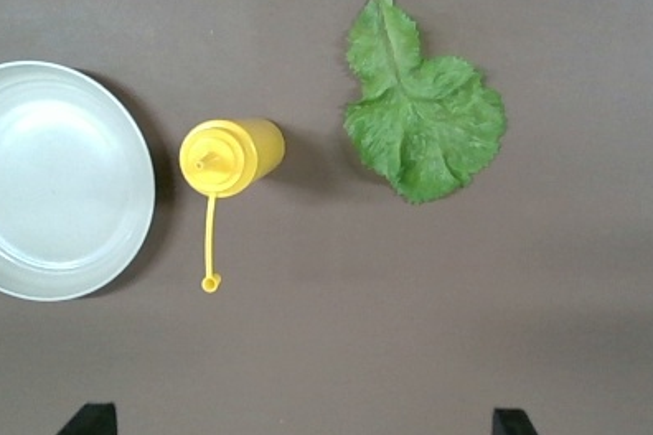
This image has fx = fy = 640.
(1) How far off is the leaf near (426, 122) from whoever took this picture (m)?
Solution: Somewhere near 0.503 m.
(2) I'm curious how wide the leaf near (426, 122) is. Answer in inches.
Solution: Something like 5.6 in.
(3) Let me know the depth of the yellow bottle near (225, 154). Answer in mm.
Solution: That's 376 mm.
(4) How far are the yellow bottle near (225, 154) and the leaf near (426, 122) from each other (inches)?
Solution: roughly 7.4 in
